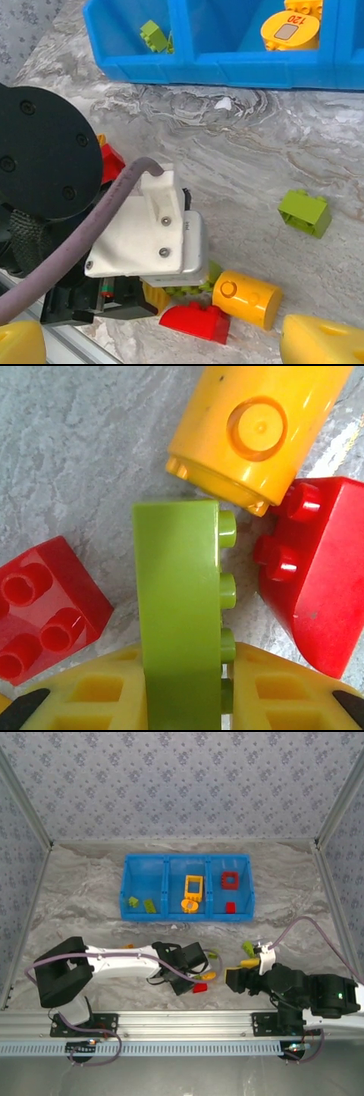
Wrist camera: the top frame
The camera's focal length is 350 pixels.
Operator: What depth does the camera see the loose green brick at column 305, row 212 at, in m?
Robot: 0.259 metres
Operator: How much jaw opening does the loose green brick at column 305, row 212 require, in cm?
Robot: 4.1 centimetres
